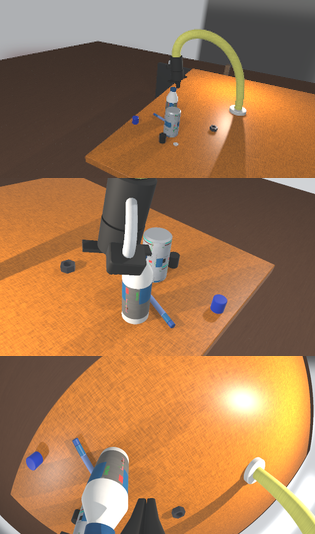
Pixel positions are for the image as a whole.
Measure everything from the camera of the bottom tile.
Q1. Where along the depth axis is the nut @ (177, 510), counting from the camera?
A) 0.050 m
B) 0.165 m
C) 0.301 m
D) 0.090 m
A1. C)

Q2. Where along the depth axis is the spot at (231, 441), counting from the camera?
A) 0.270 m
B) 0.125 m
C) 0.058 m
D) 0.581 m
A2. A)

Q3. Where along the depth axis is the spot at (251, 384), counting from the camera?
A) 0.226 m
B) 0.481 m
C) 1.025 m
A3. A)

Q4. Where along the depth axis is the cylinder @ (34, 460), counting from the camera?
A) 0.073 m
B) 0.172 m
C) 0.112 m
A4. B)

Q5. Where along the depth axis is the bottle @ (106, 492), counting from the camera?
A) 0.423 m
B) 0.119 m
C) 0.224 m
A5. B)

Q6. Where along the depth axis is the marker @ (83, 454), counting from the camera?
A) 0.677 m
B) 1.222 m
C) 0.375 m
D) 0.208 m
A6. D)

